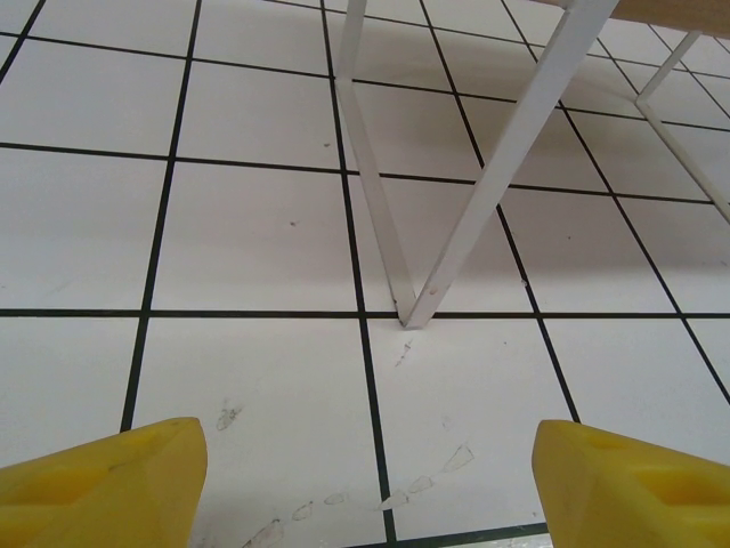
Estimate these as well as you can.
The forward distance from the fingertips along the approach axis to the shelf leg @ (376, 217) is 18 cm.
